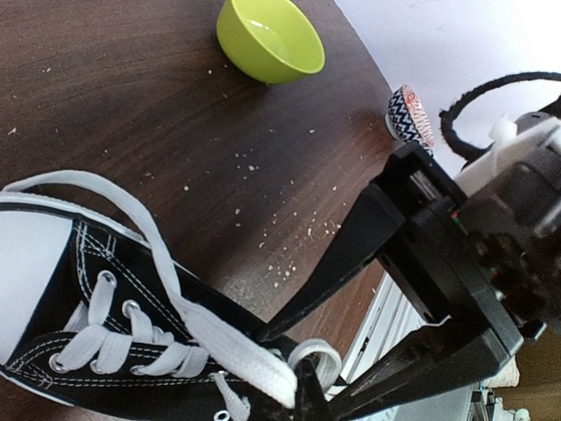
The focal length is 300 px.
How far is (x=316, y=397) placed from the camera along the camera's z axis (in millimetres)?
68

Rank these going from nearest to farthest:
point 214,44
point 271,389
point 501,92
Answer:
1. point 271,389
2. point 214,44
3. point 501,92

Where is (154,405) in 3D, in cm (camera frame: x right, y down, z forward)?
(-5.9, 8.2, 10.3)

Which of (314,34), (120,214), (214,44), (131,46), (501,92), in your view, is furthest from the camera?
(501,92)

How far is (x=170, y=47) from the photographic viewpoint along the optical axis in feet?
0.645

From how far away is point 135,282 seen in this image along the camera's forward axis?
118 millimetres

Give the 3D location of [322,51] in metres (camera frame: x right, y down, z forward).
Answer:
(0.034, -0.166, 0.259)

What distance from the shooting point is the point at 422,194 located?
112 millimetres

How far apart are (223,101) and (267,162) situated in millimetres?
64

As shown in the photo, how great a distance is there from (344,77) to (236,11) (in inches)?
10.13

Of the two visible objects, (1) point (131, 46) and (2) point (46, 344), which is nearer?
(2) point (46, 344)

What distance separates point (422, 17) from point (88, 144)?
64.8 centimetres

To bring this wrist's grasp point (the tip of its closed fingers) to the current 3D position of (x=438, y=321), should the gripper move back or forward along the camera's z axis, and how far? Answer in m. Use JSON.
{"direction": "forward", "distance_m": 0.036}

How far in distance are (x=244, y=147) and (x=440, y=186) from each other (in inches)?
6.33

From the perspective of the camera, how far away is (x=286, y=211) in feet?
0.799

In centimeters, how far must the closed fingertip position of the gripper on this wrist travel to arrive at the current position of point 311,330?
14.3

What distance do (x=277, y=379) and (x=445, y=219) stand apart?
0.262ft

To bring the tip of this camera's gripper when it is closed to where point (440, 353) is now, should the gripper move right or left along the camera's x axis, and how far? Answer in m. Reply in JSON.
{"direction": "right", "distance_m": 0.058}

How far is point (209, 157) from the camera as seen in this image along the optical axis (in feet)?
0.663

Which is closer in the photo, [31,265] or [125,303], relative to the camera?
[31,265]

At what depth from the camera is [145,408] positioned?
0.101 meters

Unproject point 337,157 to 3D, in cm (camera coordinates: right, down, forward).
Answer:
(5.5, -6.9, 32.2)

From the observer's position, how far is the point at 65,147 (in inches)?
5.16

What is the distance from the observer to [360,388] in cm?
11.1

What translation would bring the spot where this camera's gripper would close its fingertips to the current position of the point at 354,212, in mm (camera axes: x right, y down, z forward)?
(23, -55, 14)

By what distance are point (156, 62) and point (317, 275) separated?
19.3cm

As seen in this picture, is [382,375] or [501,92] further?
[501,92]
